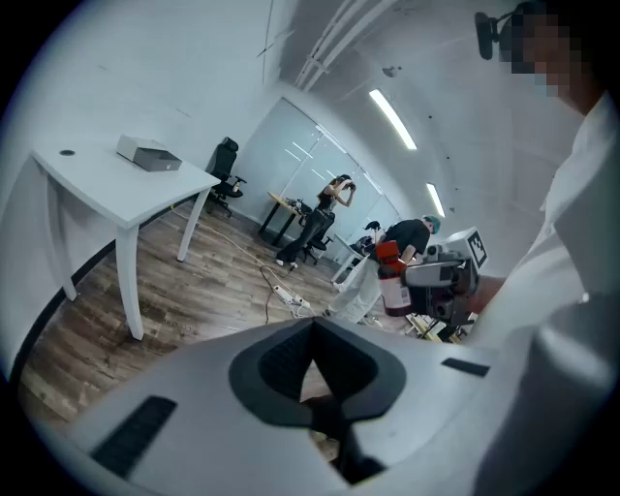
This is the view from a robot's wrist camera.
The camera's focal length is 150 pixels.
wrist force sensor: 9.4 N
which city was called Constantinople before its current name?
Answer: Istanbul
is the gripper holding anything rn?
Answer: Nothing that I can see
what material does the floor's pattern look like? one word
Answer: Wood
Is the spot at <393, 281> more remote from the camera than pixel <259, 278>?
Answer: nope
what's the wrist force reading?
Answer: The wrist force sensor reads 9.4 N.
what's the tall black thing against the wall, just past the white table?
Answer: It's a black office chair.
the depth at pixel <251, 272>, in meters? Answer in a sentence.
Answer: The depth is 1.52 meters.
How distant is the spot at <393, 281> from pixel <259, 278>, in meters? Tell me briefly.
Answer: ~1.54 meters
